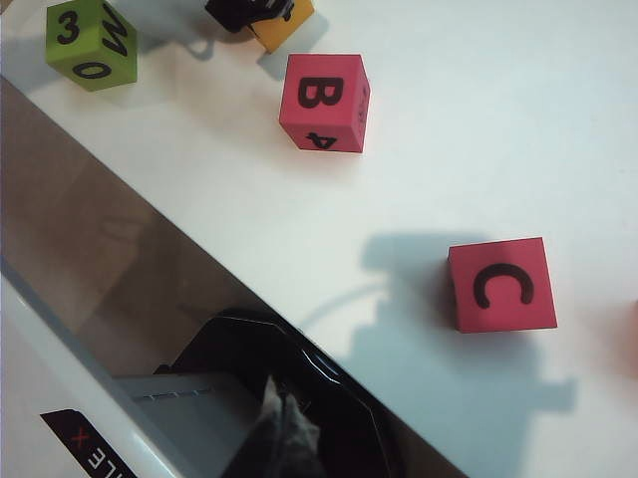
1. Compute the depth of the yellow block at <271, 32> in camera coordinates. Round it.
~14 in.
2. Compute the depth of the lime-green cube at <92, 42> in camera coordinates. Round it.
~14 in.
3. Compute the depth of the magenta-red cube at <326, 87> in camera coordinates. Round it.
~12 in.
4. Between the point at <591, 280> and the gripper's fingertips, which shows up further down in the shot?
The gripper's fingertips.
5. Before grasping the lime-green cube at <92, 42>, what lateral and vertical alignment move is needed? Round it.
Left by 7 in and up by 1 in.
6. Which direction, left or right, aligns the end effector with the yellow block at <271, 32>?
Left.
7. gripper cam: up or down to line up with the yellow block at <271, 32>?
Up.
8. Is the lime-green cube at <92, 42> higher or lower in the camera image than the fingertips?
Higher.
